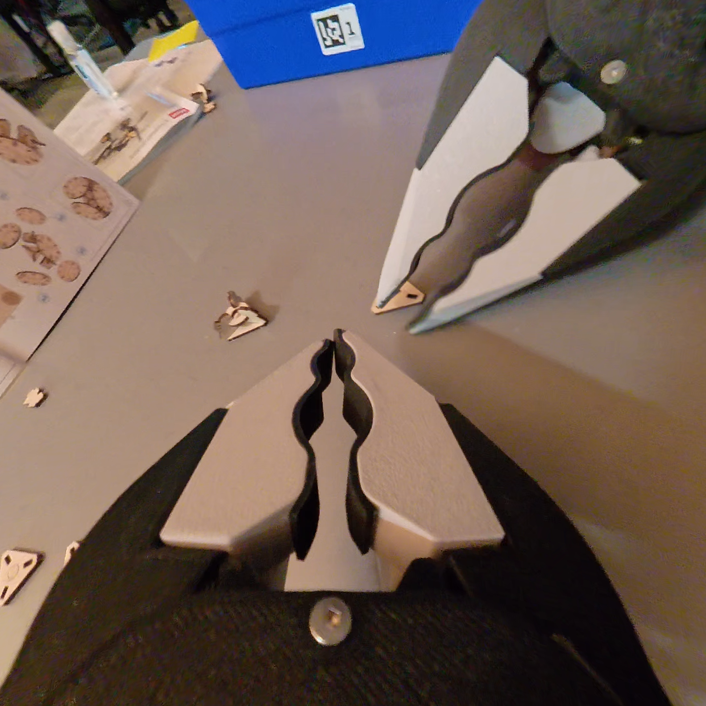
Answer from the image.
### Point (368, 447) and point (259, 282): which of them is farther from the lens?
As for point (368, 447) and point (259, 282), the farther away is point (259, 282).

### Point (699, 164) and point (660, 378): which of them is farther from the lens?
As for point (699, 164) and point (660, 378), the farther away is point (660, 378).

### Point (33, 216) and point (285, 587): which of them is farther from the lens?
As for point (33, 216) and point (285, 587), the farther away is point (33, 216).

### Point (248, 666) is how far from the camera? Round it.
In camera coordinates, point (248, 666) has a depth of 4 cm.

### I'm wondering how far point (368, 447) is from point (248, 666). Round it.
The 3D distance between point (248, 666) and point (368, 447) comes to 5 cm.

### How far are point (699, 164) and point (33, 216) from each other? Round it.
The estimated distance from point (33, 216) to point (699, 164) is 41 cm.

